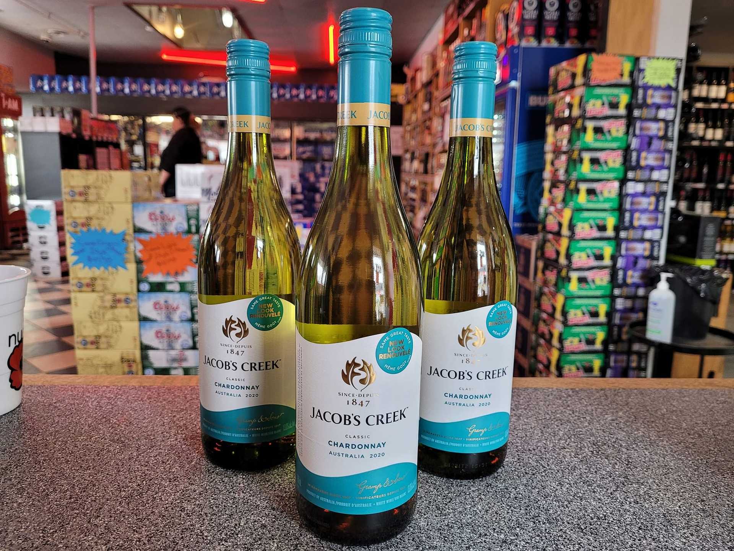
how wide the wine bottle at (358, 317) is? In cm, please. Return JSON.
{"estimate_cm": 7.9}
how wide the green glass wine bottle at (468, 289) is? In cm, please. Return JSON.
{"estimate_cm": 6.4}
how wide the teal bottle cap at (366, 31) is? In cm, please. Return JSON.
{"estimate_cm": 3.1}
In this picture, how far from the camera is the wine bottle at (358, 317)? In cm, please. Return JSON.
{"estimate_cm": 49.0}
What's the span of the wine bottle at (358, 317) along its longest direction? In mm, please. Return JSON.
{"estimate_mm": 339}
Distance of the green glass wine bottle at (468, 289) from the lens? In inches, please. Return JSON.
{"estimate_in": 21.5}
